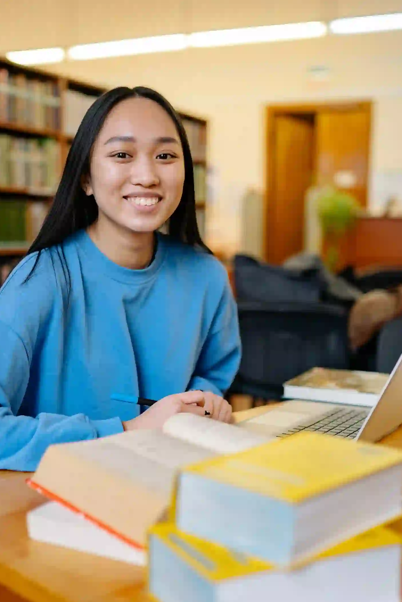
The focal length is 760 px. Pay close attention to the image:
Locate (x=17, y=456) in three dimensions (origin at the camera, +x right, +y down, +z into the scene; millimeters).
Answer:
(-244, 208, 999)

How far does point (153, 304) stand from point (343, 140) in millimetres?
8321

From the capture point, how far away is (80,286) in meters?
1.26

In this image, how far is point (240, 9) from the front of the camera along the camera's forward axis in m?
7.47

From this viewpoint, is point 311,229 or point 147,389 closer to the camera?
point 147,389

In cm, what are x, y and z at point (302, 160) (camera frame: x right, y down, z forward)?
(133, -183, 1006)

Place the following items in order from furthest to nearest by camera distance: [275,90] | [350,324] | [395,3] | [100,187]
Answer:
[275,90]
[395,3]
[350,324]
[100,187]

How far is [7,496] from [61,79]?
155 inches

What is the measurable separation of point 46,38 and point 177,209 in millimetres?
7434

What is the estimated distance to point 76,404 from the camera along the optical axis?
127 cm

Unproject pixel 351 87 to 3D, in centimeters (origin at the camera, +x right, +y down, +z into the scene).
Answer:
(168, -238, 864)

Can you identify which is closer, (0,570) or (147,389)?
(0,570)

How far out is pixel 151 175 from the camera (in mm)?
1263

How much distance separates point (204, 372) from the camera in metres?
1.56

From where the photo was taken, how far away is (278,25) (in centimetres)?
544

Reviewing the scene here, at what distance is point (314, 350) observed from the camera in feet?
9.46

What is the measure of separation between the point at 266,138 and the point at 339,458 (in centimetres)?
885

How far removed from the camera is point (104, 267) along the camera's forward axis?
1306mm

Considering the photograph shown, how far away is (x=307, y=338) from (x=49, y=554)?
2240mm

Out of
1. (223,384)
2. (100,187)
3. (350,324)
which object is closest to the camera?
(100,187)

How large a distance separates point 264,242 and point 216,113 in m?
1.70

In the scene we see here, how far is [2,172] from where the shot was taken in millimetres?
4180

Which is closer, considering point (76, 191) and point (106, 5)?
point (76, 191)
